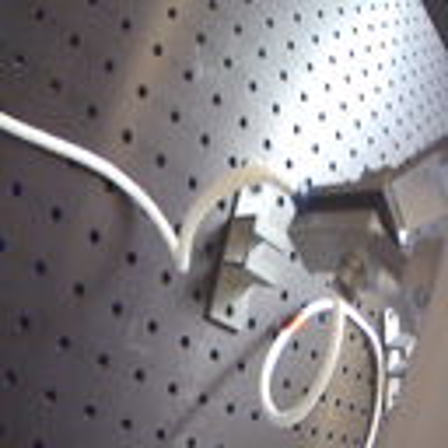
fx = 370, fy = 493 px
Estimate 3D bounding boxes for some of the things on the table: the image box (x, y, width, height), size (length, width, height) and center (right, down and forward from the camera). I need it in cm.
1. silver metal bracket: [210, 186, 84, 146], [8.4, 4.9, 2.9], [2.6, 1.8, 25.6] cm

